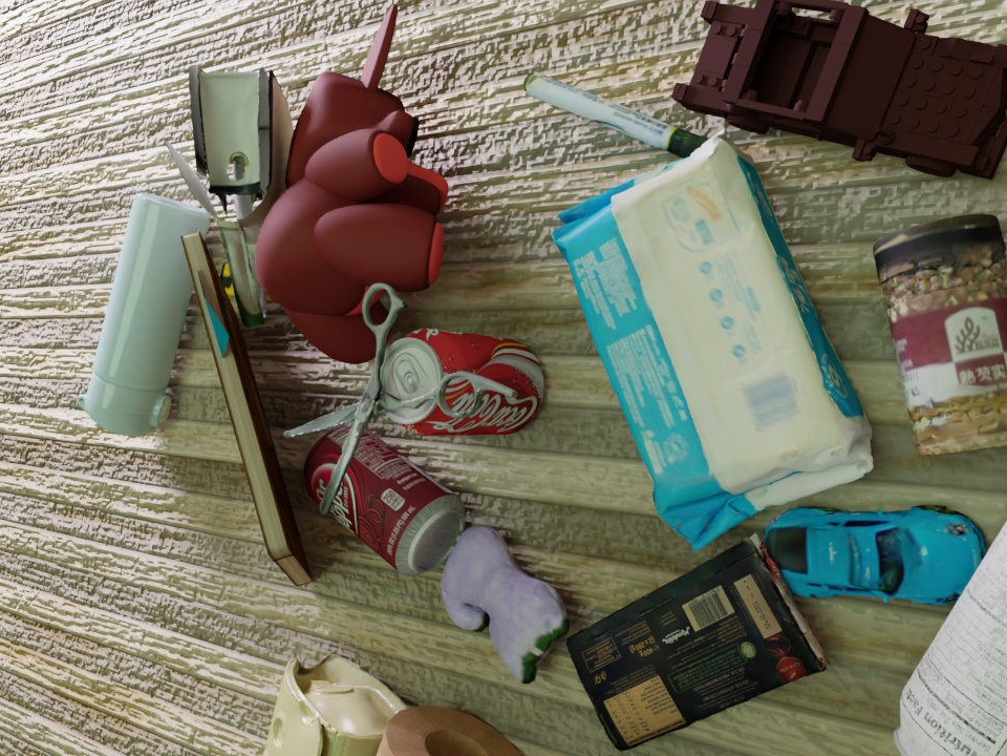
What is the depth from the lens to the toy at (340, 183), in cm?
65.0
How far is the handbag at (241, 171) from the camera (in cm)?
70.3
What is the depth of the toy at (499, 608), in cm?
61.9
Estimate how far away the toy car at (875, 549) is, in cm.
48.5
